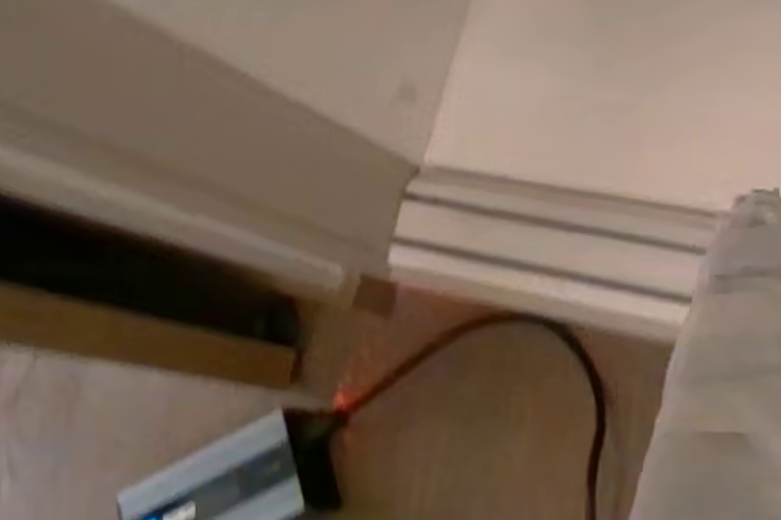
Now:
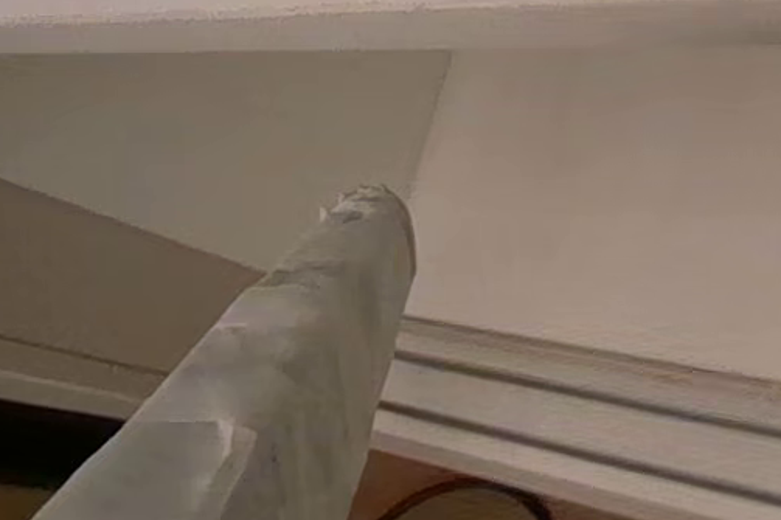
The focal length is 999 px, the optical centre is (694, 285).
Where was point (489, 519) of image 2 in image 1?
[525, 347]
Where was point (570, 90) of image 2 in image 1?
out of view
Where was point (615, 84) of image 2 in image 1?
out of view
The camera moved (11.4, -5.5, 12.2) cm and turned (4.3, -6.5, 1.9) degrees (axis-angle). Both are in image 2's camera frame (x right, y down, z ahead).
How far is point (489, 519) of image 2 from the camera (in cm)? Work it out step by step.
In image 1: (525, 347)
Lens distortion: small
Without the rotation = (525, 347) rotated by (-4.3, 6.5, -1.9) degrees = (642, 425)
Disparity in x = 642 - 489 = 153 px
Pixels from centre = 642 - 694 = -52 px
Depth = (focal length * move right - pixels from centre * move ahead) / disparity = (999 * 11.4 - (-52) * 12.2) / 153 = (11388.6 - (-634.4)) / 153 = 12023 / 153 = 78.6 cm
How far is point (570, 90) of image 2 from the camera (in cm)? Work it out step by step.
In image 1: out of view, so can't triangulate
Depth by eye: about 77.1 cm
